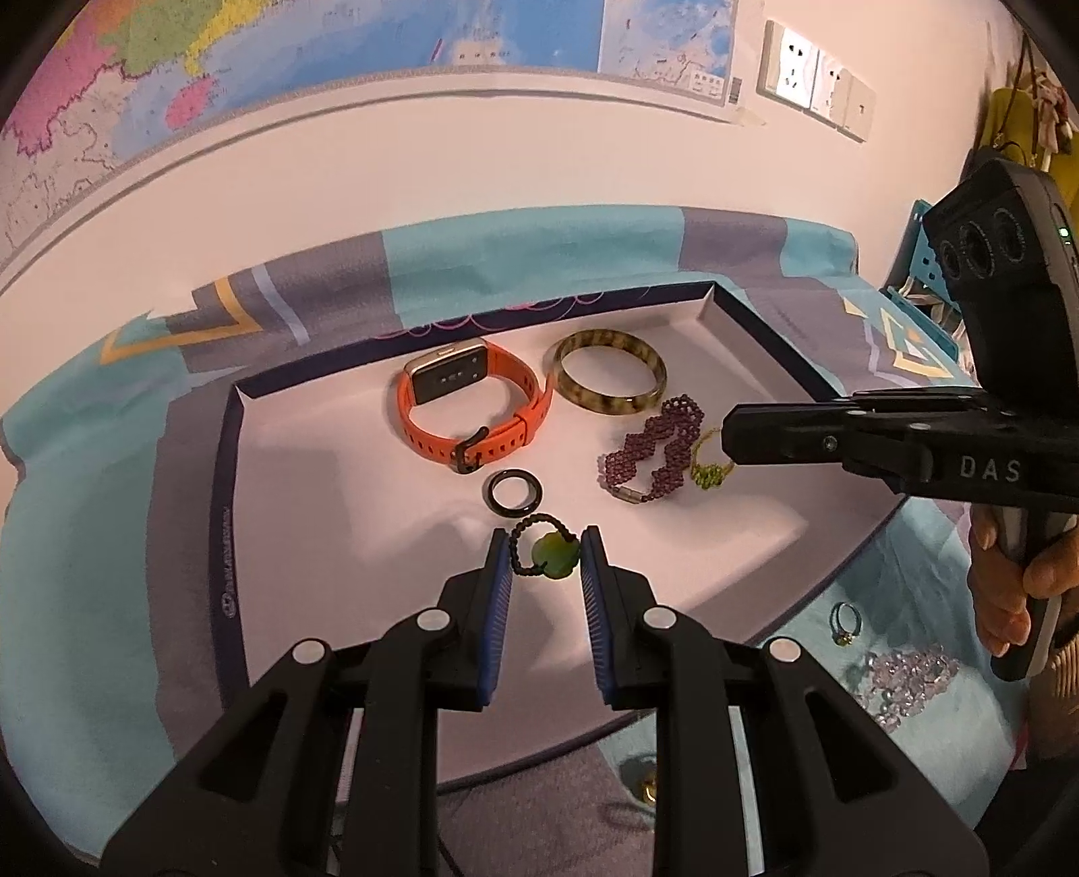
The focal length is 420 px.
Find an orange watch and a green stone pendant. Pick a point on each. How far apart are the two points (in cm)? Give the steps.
Orange watch: at (432, 376), depth: about 18.9 cm
Green stone pendant: at (552, 549), depth: about 12.9 cm
Difference in the image plane: about 8.5 cm
Depth difference = 18.9 - 12.9 = 6.0 cm
Distance = sqrt(difference in the image plane^2 + depth difference^2) = sqrt(8.5^2 + 6.0^2) = 10.4 cm
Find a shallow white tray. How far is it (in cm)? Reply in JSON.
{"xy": [354, 531], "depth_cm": 15.2}
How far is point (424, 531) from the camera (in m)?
0.156
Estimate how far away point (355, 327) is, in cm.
26.1
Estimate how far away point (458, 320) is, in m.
0.200
